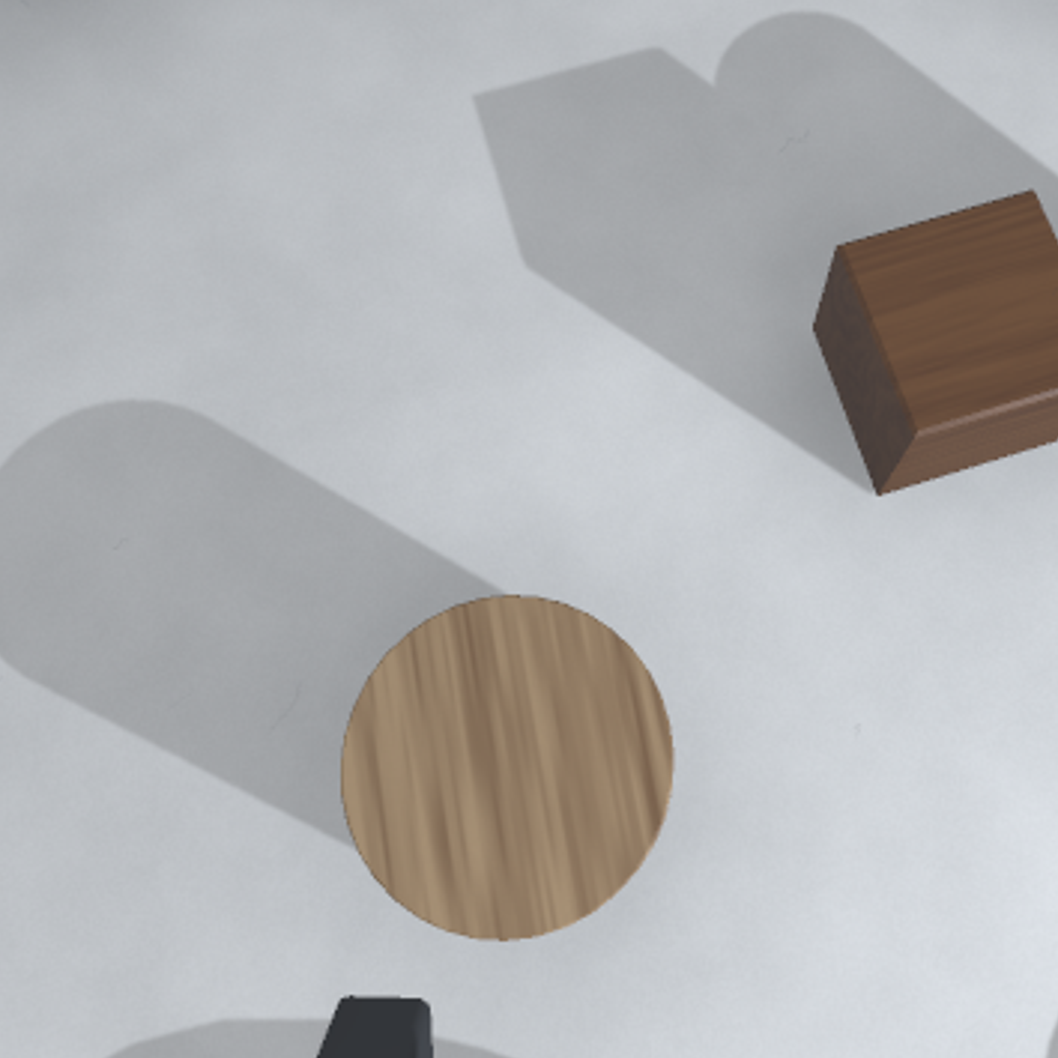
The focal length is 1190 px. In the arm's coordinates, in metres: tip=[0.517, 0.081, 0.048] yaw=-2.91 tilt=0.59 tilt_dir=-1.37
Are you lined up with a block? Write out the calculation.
Block: pixel (957, 342)
Going straight down, the gripper lands at: (726, 940)
Gap right in the picture ≈ 0.039 m
Gap up in the picture ≈ 0.104 m
Picture right, in the arm's axes = (cos(yaw), sin(yaw)) = (cos(-2.91), sin(-2.91)) = (-0.973, -0.230)
Picture up, in the arm's axes = (-sin(yaw), cos(yaw)) = (0.230, -0.973)
Move = gap right * picture right + gap up * picture up = 0.039 * (-0.973, -0.230) + 0.104 * (0.230, -0.973) = (-0.014, -0.110) m
New position = tip + move = (0.517, 0.081) + (-0.014, -0.110) = (0.503, -0.029) m
Length of the move = sqrt((-0.014)^2 + (-0.110)^2) = 0.111 m
Lined up (within 0.02 m)? 0.111 >= 0.02, so no
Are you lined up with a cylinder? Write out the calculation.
Cylinder: pixel (506, 766)
Going straight down, the gripper lands at: (726, 940)
Gap right in the picture ≈ -0.037 m
Gap up in the picture ≈ 0.028 m
Picture right, in the arm's axes = (cos(yaw), sin(yaw)) = (cos(-2.91), sin(-2.91)) = (-0.973, -0.230)
Picture up, in the arm's axes = (-sin(yaw), cos(yaw)) = (0.230, -0.973)
Move = gap right * picture right + gap up * picture up = -0.037 * (-0.973, -0.230) + 0.028 * (0.230, -0.973) = (0.042, -0.019) m
New position = tip + move = (0.517, 0.081) + (0.042, -0.019) = (0.559, 0.062) m
Length of the move = sqrt(0.042^2 + (-0.019)^2) = 0.046 m
Lined up (within 0.02 m)? 0.046 >= 0.02, so no
